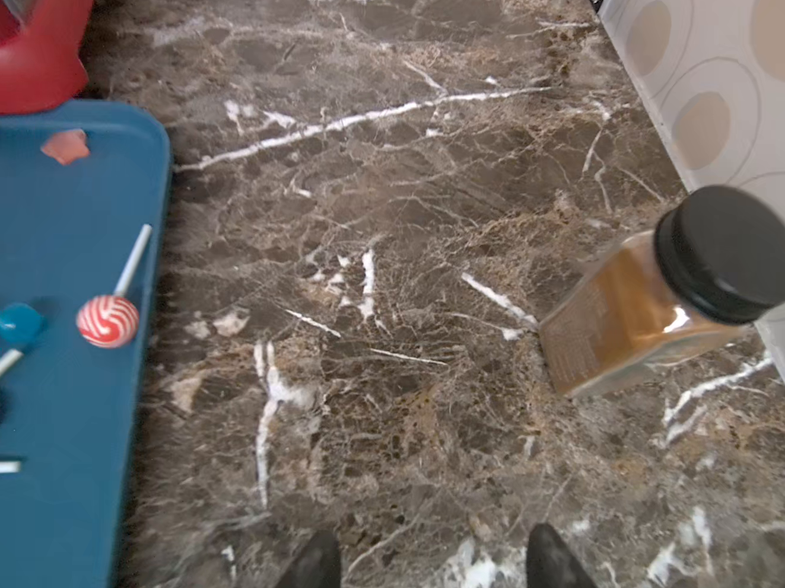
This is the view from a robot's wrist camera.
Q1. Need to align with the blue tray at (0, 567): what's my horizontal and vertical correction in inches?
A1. 6.2 in left; 2.0 in down

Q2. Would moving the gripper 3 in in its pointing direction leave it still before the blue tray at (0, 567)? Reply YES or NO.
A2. NO

